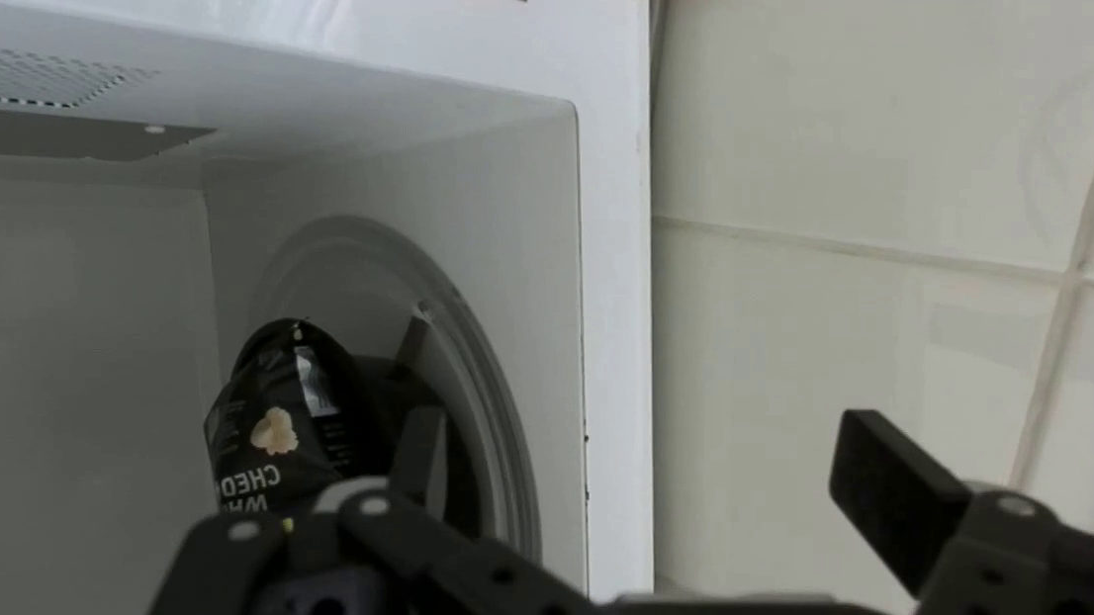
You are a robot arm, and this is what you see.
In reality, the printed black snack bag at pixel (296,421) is 7.2 centimeters wide.
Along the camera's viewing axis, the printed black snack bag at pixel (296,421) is 30.4 centimeters out.
